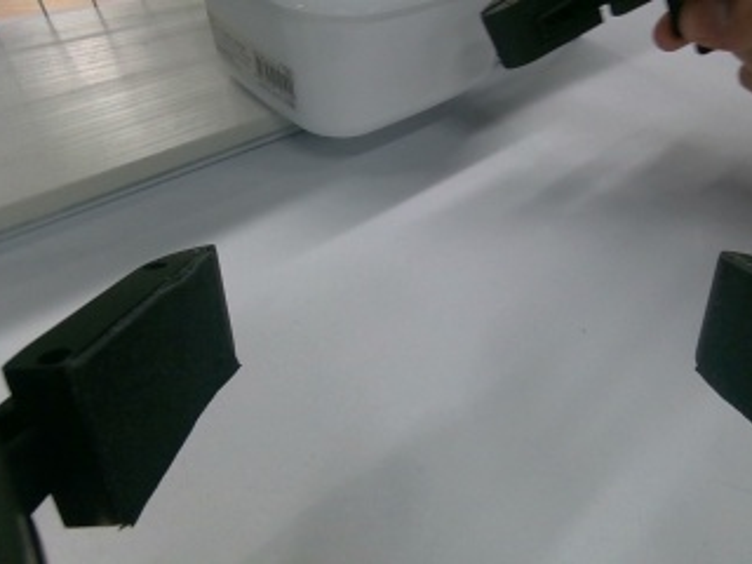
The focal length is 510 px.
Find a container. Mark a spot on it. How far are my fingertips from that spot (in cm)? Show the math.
Where the fingertips would meet: at (475, 291), depth ≈ 11.2 cm
Container: at (344, 62), depth ≈ 19.6 cm
Ahead = object depth − fingertip depth = 19.6 − 11.2 = 8.4 cm
Right of the fingertips ≈ -4.3 cm
Down from the fingertips ≈ -8.7 cm
Straight-line distance = √(ahead² + right² + down²) = √(8.4² + (-4.3)² + (-8.7)²) = 12.8 cm
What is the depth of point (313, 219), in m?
0.213
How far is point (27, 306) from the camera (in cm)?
17.2
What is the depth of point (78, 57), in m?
0.255
